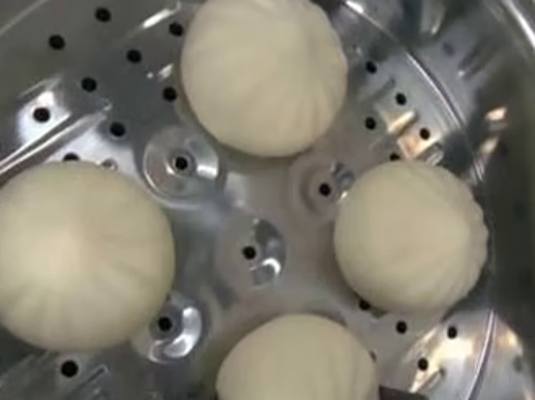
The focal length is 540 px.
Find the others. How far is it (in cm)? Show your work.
Pixel: (73, 254)
Edges: (73, 161), (73, 350)
Apparent span = 350 - 161 = 189 px
Real span ≈ 7.2 cm
Distance = focal length · real span / apparent span = 540 · 7.2 / 189 = 20.6 cm
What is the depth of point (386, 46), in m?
0.281
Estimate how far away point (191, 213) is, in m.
0.248
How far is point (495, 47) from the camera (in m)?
0.255
